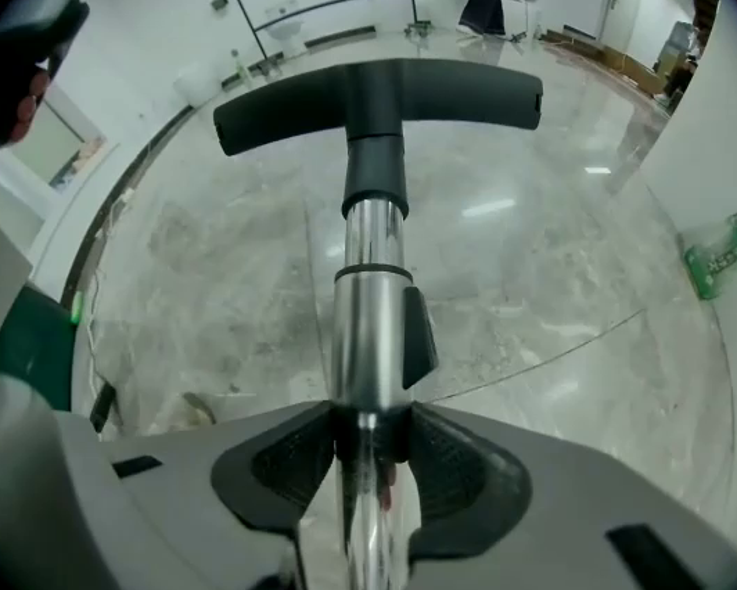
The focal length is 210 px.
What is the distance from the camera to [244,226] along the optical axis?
332mm

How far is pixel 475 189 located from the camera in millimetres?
258

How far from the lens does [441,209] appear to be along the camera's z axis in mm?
256

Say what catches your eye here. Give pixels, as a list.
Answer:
- wand (371,316)
- nozzle (374,104)

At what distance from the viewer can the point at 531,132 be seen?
29.0 cm

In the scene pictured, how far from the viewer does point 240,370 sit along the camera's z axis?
0.777 feet

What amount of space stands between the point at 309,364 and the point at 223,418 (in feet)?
0.49

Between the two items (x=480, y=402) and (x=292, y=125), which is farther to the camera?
(x=480, y=402)

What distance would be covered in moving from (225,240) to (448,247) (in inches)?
14.42

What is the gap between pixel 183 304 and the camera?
0.30 metres

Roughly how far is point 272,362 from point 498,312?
0.26 meters

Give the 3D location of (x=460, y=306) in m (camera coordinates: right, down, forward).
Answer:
(0.096, 0.012, 0.209)

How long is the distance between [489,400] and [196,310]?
424 millimetres

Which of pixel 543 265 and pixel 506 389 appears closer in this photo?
pixel 506 389

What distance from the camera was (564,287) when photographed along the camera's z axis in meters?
0.19

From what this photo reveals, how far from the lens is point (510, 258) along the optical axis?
215mm

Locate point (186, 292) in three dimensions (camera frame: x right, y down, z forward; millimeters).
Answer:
(-329, -6, 313)

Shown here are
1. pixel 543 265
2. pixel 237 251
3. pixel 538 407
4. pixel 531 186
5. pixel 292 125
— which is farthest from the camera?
pixel 237 251
